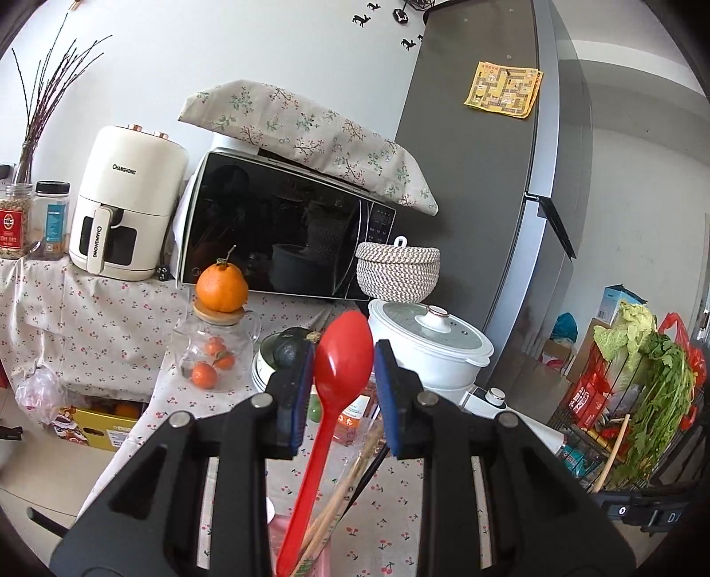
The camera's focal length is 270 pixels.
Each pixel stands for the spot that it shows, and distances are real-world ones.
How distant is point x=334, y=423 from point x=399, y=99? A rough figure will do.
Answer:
about 44 inches
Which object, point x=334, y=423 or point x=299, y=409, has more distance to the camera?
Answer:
point x=334, y=423
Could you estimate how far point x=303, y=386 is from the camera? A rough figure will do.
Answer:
about 4 inches
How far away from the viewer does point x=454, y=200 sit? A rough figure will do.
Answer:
about 28 inches
